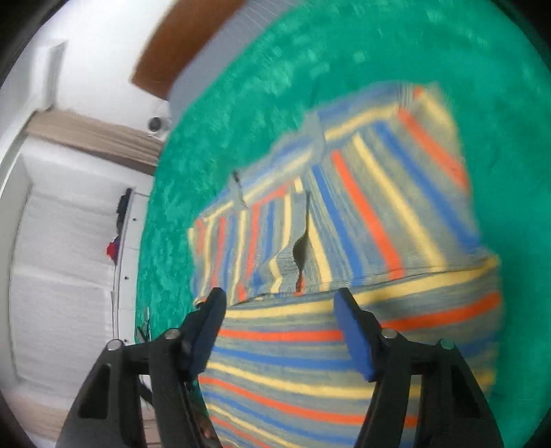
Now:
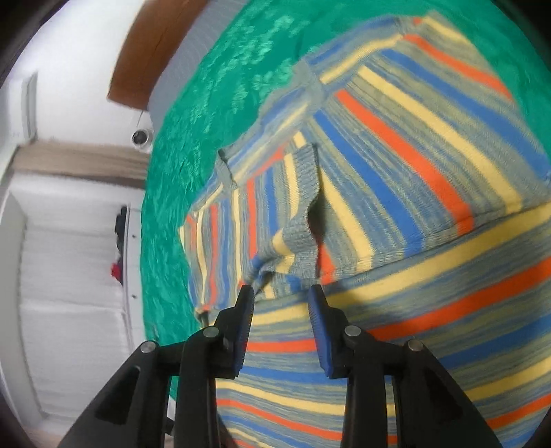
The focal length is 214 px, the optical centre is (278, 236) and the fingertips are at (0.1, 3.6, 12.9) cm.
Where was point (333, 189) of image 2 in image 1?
[314, 230]
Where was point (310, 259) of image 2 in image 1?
[293, 279]
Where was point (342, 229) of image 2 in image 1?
[315, 260]
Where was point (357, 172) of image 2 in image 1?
[332, 223]
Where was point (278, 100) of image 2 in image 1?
[288, 143]
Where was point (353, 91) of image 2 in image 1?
[345, 156]
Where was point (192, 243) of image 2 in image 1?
[199, 244]
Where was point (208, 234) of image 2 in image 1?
[215, 240]
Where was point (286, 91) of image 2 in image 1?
[296, 137]
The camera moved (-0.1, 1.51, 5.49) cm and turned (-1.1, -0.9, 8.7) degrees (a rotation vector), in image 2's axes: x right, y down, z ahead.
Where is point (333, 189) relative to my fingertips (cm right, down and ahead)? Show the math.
Match in image 1: (314, 230)
Lens distortion: too large to triangulate
Depth by eye ≈ 12.3 cm
Right of the camera ≈ 3.3 cm
Down from the camera ≈ -2.9 cm
From the fingertips = (right, down, depth) - fingertips = (3.3, -2.9, 12.3) - (0.1, 3.6, 12.9) = (3.2, -6.5, -0.6) cm
Would closing now pinch that exact spot? no
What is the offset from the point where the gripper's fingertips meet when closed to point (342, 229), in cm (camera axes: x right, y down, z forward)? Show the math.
Match in image 1: (315, 260)
Lens distortion: small
Without the rotation = (315, 260) rotated by (1.1, 0.9, -8.7) degrees = (321, 250)
Shift in x = 321 - 342 = -21 px
Pixels from centre = 321 - 278 = 43 px
Depth = (focal length * move right - pixels from centre * move ahead) / shift = (214 * (-0.1) - 43 * 5.49) / (-21) = (-21.4 - 236.07) / (-21) = -257.47 / (-21) = 12.3 cm
Right of the camera ≈ 3.8 cm
Down from the camera ≈ -0.5 cm
From the fingertips = (right, down, depth) - fingertips = (3.8, -0.5, 12.3) - (0.1, 3.6, 12.9) = (3.7, -4.1, -0.6) cm
Would closing now pinch that exact spot? no
